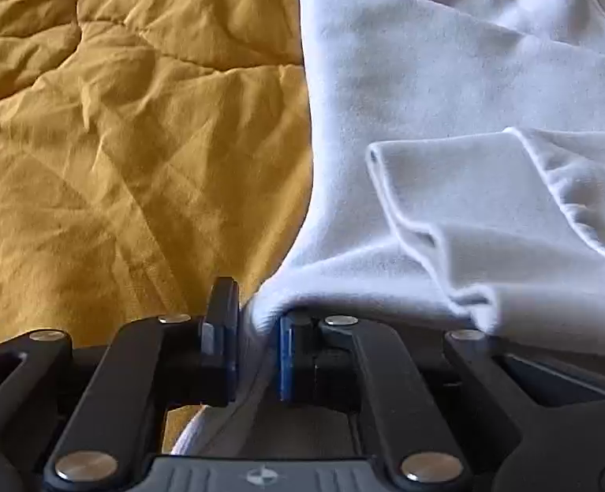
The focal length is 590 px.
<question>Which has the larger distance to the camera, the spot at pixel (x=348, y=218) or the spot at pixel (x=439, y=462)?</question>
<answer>the spot at pixel (x=348, y=218)</answer>
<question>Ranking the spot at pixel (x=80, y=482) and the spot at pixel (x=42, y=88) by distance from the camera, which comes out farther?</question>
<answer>the spot at pixel (x=42, y=88)</answer>
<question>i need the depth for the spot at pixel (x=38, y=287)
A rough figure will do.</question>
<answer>15 cm</answer>
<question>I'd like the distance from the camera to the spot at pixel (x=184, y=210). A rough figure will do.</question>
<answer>19 cm</answer>
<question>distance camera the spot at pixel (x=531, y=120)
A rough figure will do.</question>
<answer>22 cm</answer>
